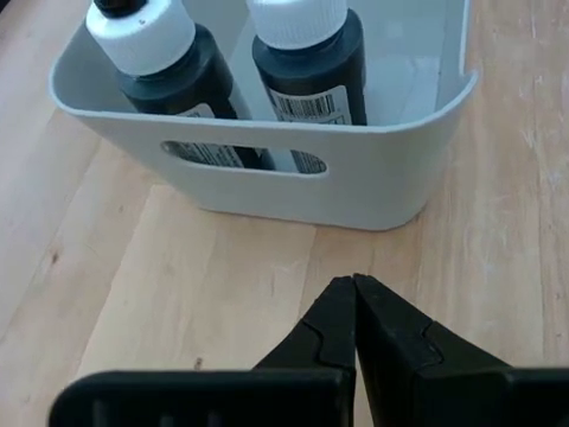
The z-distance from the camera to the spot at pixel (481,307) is 143mm.
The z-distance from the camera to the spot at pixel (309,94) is 114mm.
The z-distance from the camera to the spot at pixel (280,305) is 164mm.
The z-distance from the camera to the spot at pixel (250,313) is 166mm.
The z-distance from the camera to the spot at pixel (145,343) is 172mm.
